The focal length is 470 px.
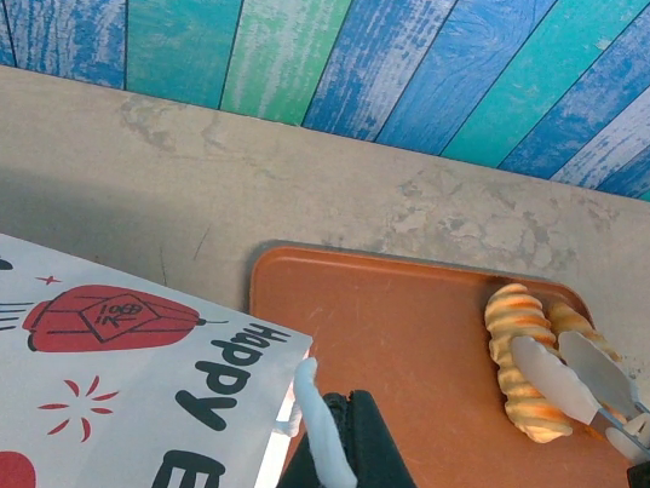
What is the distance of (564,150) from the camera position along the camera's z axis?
0.632 meters

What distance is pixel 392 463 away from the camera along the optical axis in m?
0.064

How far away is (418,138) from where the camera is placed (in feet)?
1.932

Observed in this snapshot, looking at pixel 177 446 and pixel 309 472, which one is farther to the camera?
pixel 177 446

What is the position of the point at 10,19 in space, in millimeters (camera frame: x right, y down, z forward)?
(-274, -195, 423)

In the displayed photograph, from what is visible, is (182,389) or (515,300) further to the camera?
(515,300)

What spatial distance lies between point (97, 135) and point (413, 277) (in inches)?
12.64

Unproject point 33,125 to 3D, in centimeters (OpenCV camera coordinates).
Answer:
(-25.0, -10.2, 41.3)

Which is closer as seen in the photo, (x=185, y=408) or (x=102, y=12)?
(x=185, y=408)

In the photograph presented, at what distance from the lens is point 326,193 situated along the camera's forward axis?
1.602 ft

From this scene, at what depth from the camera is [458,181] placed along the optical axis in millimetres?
573

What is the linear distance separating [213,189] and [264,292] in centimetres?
11.3

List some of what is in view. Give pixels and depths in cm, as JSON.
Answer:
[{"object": "paper bag", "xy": [111, 375], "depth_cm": 17.1}, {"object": "tray", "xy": [378, 326], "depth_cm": 42.2}]

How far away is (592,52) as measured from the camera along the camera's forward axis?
1.648 ft

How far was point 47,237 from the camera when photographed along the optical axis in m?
0.366

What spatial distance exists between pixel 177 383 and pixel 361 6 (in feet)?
1.285

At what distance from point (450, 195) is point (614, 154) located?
281 mm

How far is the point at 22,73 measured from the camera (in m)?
0.438
